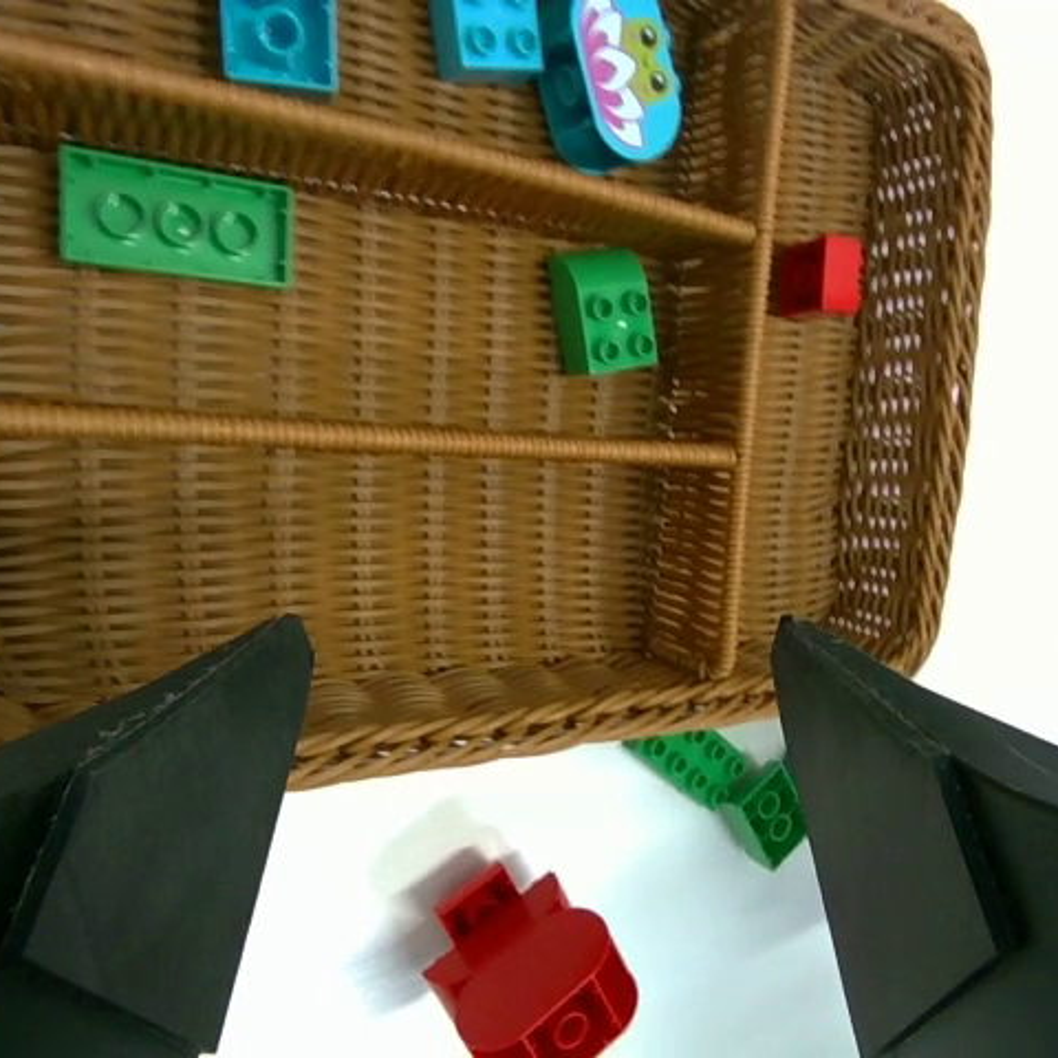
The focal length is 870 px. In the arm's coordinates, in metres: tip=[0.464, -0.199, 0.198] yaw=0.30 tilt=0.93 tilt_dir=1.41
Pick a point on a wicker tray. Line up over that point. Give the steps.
Wicker tray: at (532, 560)
Spot straight below the gripper: (298, 552)
Offset right in the image ≈ 0.093 m
Offset up in the image ≈ -0.010 m
Image right, in the arm's axes = (cos(yaw), sin(yaw)) = (cos(0.30), sin(0.30)) = (0.955, 0.296)
Image up, in the arm's axes = (-sin(yaw), cos(yaw)) = (-0.296, 0.955)
Move = offset right × image right + offset up × image up = 0.093 × (0.955, 0.296) + (-0.010) × (-0.296, 0.955) = (0.092, 0.018) m
New position = tip + move = (0.464, -0.199) + (0.092, 0.018) = (0.556, -0.181) m
Distance to move = √(0.092² + 0.018²) = 0.094 m
Lined up before moving (within 0.02 m)? 0.094 ≥ 0.02, so no
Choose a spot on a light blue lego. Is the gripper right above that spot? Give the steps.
Light blue lego: at (276, 42)
Spot straight below the gripper: (298, 552)
Offset right in the image ≈ -0.007 m
Offset up in the image ≈ 0.160 m
Image right, in the arm's axes = (cos(yaw), sin(yaw)) = (cos(0.30), sin(0.30)) = (0.955, 0.296)
Image up, in the arm's axes = (-sin(yaw), cos(yaw)) = (-0.296, 0.955)
Move = offset right × image right + offset up × image up = -0.007 × (0.955, 0.296) + 0.160 × (-0.296, 0.955) = (-0.054, 0.151) m
New position = tip + move = (0.464, -0.199) + (-0.054, 0.151) = (0.410, -0.048) m
Distance to move = √((-0.054)² + 0.151²) = 0.160 m
Lined up (within 0.02 m)? 0.160 ≥ 0.02, so no
